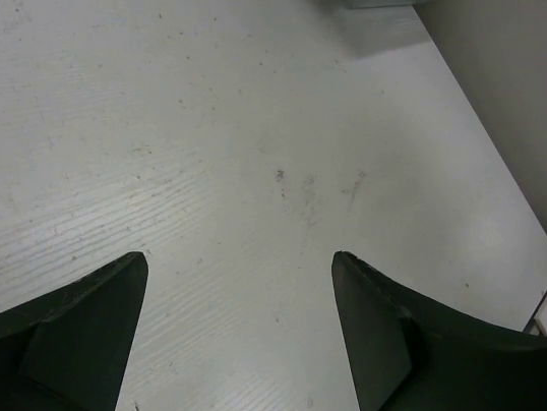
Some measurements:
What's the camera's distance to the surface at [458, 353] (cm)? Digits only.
6.2

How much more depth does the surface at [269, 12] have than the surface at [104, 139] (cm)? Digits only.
13.8

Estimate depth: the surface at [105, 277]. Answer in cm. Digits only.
11.2

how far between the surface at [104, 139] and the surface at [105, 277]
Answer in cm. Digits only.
16.8

